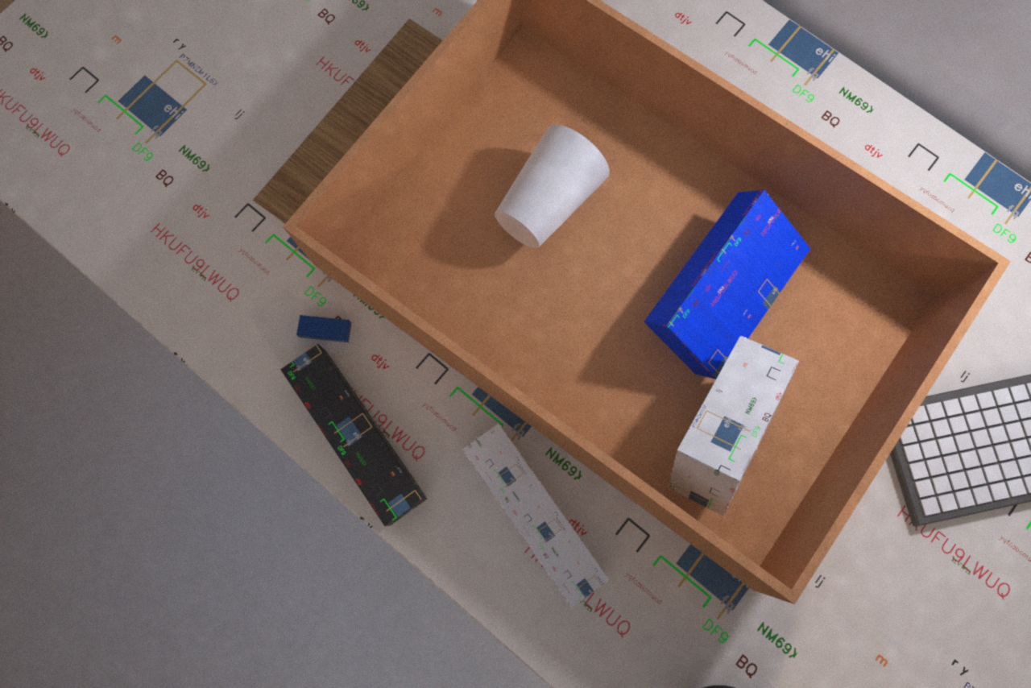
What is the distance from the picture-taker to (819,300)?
2.777ft

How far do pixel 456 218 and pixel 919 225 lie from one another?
49.4 centimetres

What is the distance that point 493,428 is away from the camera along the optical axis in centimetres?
78.2

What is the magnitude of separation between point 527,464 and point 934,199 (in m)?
0.573

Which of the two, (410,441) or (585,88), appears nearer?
(410,441)

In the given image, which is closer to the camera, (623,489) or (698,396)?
(623,489)

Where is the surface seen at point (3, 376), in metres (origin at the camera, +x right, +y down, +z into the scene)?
(-1.223, 0.078, 1.781)

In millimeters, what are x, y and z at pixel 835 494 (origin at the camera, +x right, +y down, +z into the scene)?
(310, 146, 722)

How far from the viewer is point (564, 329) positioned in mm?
840

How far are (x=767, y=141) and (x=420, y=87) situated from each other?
37.6 centimetres

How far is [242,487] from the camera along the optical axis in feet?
5.647

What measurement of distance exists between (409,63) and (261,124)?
0.195 m

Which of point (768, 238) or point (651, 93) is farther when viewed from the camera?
point (651, 93)

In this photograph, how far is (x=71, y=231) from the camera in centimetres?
87.2

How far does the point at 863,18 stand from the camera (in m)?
0.874

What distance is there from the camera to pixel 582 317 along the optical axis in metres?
0.844

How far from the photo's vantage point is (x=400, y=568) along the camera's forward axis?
5.514ft
